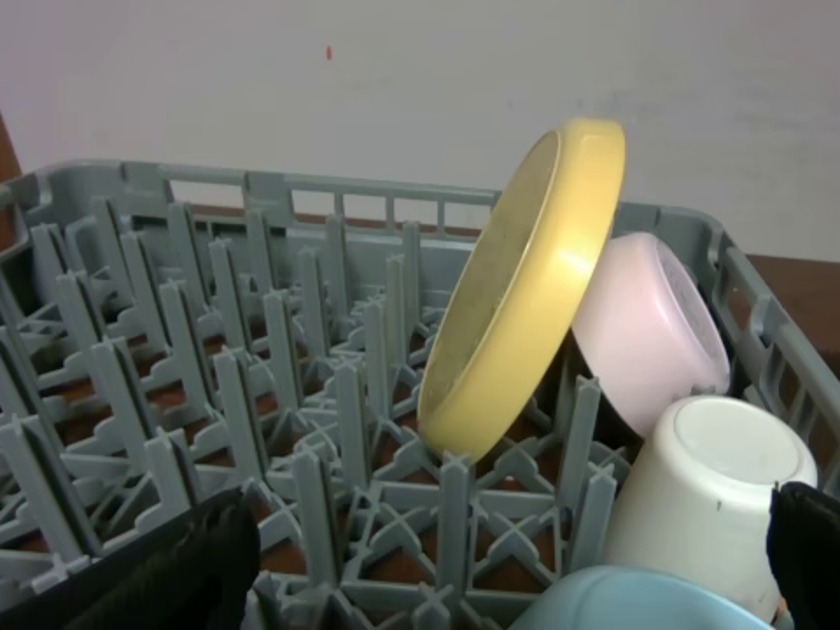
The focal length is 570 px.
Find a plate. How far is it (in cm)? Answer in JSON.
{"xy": [520, 287], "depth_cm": 20.4}
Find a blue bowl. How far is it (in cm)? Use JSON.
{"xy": [644, 602], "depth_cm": 14.5}
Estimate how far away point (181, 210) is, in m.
0.392
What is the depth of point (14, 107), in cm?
59.1
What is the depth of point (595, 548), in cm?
22.2
